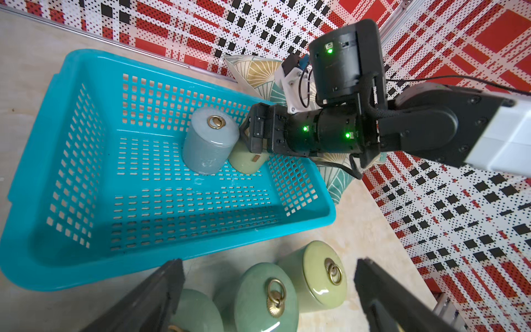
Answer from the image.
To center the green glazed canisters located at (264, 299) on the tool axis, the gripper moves 3 millimeters left and 118 millimeters down.
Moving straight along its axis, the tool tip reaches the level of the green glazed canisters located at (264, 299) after 52 millimeters.
